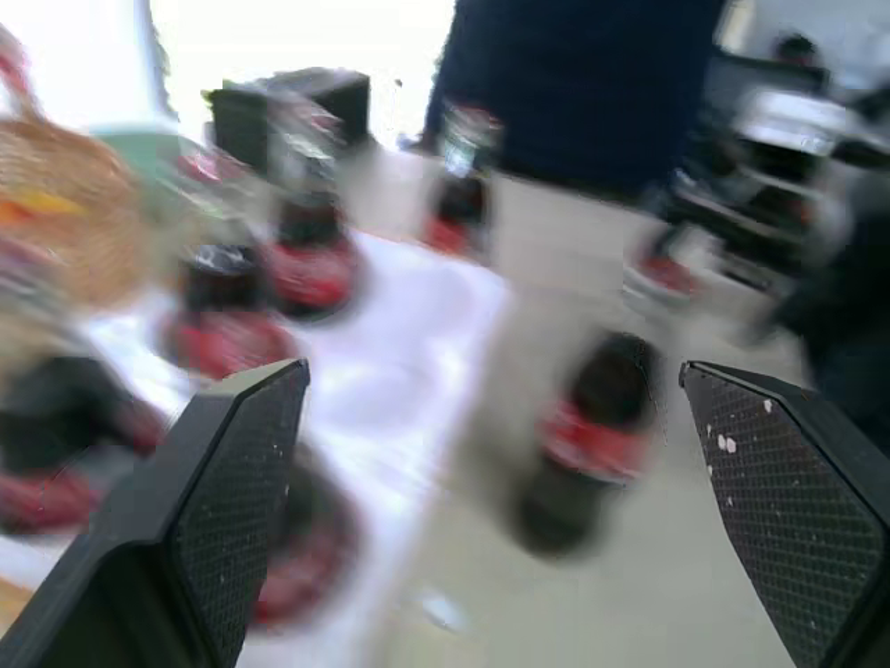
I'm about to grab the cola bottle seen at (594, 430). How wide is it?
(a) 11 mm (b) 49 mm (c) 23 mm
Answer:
(b)
